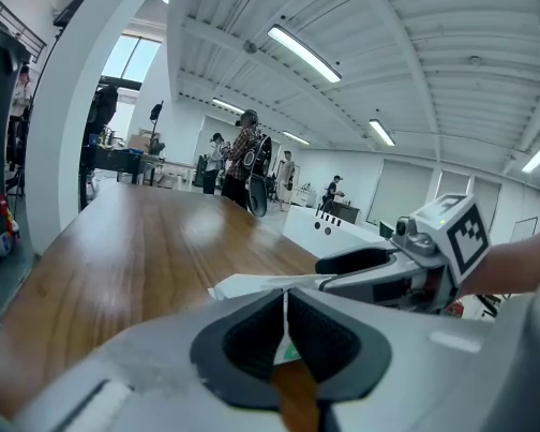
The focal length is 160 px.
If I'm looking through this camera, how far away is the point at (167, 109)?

4.09 meters

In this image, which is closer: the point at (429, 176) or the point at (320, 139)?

the point at (429, 176)

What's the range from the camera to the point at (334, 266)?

0.21 meters

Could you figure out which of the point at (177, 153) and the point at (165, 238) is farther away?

the point at (177, 153)

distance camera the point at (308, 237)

2.38 meters

